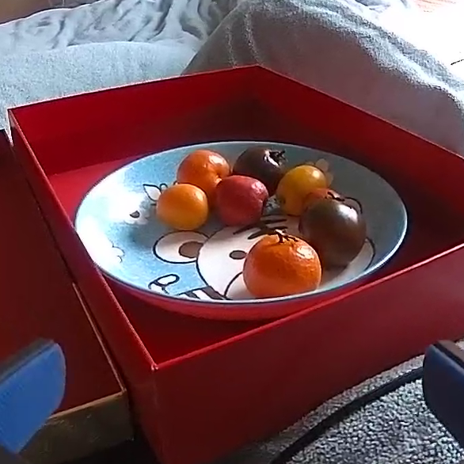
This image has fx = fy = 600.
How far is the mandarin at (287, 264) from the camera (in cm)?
31.9
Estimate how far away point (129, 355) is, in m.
0.228
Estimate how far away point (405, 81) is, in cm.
54.1
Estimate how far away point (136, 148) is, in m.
0.520
